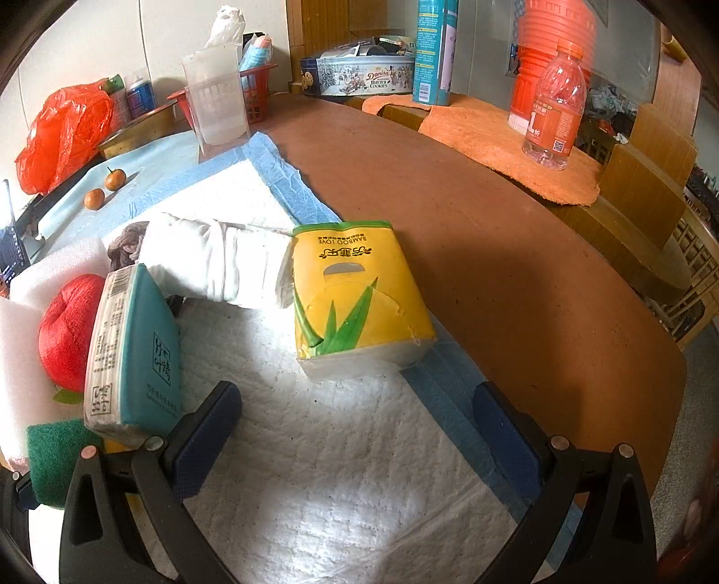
If the orange bottle located at (555, 108) is to end up where the yellow tissue pack located at (355, 297) is now, must it go right or left in the camera view?
left
Which side of the frame, left or right, holds the teal-sided tissue pack located at (135, 351)?
left
To keep the part of the rolled white cloth located at (216, 265) in the shot while discarding one half, right or left, which half goes?
right
Assuming x increases rightward, does the teal-sided tissue pack located at (135, 351) have a smaller x-coordinate than the image's centre pixel?
yes
If the camera pans steadily, which direction, left or right, keeps the orange bottle located at (555, 108) in view the longest?
right
